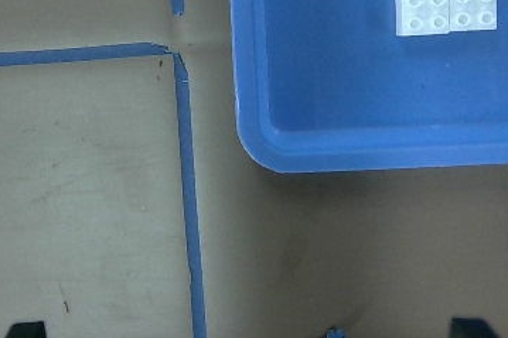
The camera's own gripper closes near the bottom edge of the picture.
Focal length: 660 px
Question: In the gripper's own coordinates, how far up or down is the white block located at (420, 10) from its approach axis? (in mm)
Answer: Up by 80 millimeters.

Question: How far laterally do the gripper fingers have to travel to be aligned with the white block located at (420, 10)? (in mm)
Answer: Right by 138 millimeters.

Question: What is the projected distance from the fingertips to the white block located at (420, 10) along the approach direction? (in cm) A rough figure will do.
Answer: Roughly 31 centimeters.

